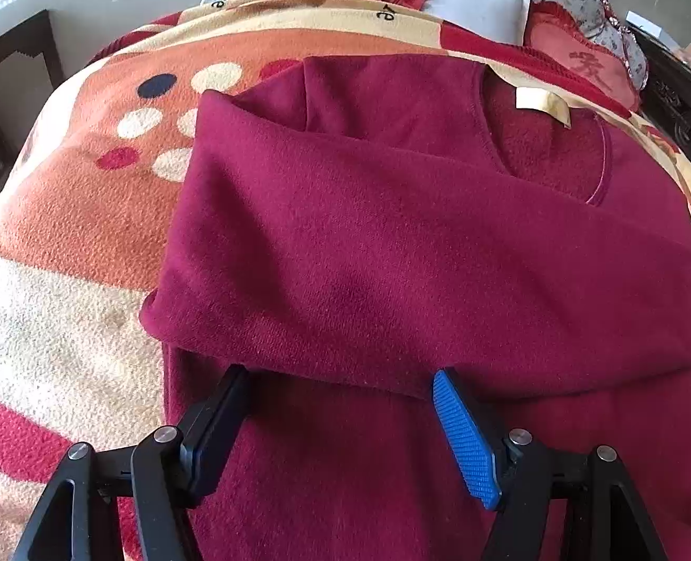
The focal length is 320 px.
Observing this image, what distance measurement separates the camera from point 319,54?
0.192m

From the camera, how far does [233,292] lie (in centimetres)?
11.0

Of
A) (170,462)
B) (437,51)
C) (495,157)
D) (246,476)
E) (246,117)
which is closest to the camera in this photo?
(170,462)

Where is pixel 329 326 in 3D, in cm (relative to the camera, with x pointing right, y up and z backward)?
(-0.6, -1.6, -11.2)

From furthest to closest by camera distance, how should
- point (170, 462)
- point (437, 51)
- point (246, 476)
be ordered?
1. point (437, 51)
2. point (246, 476)
3. point (170, 462)

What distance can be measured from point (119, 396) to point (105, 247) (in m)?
0.077

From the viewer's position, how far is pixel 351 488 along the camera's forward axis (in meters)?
0.094

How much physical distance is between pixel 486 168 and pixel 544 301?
8.5 centimetres

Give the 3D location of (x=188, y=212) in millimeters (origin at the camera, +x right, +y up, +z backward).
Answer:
(-66, 30, -123)

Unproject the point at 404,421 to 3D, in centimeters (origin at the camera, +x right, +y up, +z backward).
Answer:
(2.2, -5.1, -10.8)

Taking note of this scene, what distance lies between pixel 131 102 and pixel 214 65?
7.0 cm

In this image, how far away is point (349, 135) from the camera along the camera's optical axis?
169mm

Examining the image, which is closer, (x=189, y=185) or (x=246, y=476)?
(x=246, y=476)

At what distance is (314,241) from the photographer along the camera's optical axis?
124mm

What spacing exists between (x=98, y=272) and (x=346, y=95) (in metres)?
0.167

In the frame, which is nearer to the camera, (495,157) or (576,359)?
(576,359)

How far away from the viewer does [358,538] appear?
84 millimetres

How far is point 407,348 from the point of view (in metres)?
0.114

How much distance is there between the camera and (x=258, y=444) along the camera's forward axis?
3.88 inches

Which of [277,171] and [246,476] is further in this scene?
[277,171]

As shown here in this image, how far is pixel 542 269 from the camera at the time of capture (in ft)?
0.437

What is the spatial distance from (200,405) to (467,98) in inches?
8.25

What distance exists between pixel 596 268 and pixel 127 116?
1.045 ft
